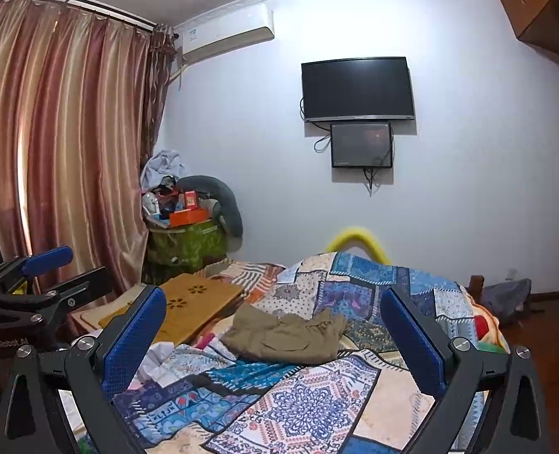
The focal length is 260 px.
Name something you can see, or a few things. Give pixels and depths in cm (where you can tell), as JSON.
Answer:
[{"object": "patchwork quilt", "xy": [308, 404], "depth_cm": 36.2}, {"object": "striped curtain", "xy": [51, 142]}, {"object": "olive pants", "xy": [286, 335], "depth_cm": 59.9}, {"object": "dark television", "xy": [356, 88], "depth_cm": 143.6}, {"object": "green bin", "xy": [186, 243], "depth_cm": 167.5}, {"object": "wooden lap tray", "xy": [196, 302], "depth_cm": 89.9}]

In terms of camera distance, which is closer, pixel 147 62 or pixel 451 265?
pixel 451 265

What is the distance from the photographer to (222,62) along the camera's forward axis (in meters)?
1.819

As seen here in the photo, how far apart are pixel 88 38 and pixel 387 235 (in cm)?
269.5

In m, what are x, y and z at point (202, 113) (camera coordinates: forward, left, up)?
(1.976, 0.654, 0.973)

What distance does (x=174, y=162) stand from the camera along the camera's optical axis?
2.085 m

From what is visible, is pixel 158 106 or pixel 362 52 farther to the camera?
pixel 158 106

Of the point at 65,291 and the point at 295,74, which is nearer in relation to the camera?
the point at 65,291

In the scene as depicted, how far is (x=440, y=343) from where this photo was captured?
0.242 feet

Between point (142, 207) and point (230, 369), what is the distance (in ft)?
5.508

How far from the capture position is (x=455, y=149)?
1341 mm

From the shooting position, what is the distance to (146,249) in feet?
5.772

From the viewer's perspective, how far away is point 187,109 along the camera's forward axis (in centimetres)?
202.6

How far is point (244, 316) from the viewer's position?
71.6 cm

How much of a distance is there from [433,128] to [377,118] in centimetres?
39.9

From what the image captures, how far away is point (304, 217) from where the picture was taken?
71.72 inches

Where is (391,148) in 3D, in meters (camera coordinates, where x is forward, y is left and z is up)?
(1.449, -0.705, 0.484)

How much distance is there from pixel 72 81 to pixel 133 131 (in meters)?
0.704
